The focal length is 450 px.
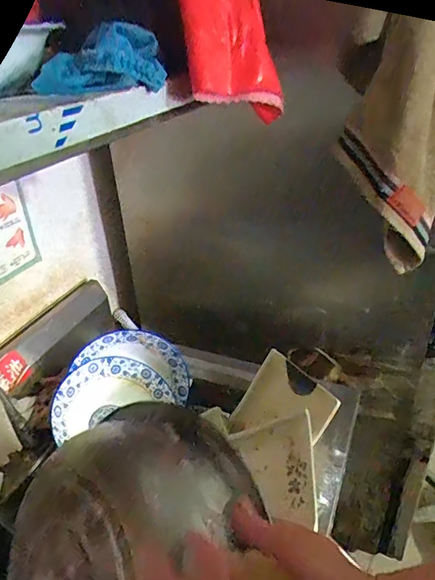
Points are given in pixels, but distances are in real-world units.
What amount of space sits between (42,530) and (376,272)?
67.5 cm

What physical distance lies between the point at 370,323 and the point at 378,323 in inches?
0.60

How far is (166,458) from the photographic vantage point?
1.231ft

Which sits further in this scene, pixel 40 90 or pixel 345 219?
pixel 345 219

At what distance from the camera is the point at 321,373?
3.291 ft

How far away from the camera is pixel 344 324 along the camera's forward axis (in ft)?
3.11

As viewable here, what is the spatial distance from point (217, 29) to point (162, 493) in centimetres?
44.4

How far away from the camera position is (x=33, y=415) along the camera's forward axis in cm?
80.1

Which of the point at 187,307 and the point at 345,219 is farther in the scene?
the point at 187,307

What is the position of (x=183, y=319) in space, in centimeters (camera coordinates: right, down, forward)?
(-8.5, 7.5, 114.2)

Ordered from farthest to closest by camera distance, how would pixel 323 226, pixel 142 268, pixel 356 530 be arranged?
pixel 356 530, pixel 142 268, pixel 323 226

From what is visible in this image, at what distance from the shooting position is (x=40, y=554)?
0.37 meters

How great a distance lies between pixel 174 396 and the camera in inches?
35.13

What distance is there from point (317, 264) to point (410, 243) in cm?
17.8

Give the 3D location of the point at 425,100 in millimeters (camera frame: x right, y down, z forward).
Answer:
(244, -223, 528)

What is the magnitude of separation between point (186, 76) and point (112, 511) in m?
0.42

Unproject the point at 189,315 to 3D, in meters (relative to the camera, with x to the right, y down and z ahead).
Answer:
(-0.070, 0.065, 1.127)

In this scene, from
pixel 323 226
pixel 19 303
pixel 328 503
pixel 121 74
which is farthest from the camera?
pixel 19 303

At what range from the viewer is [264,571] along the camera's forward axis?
11.22 inches

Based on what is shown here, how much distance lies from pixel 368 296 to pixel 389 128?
361mm

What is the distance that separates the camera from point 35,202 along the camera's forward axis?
84.9 centimetres

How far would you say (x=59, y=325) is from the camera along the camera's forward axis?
915 mm

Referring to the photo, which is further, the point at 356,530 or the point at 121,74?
the point at 356,530
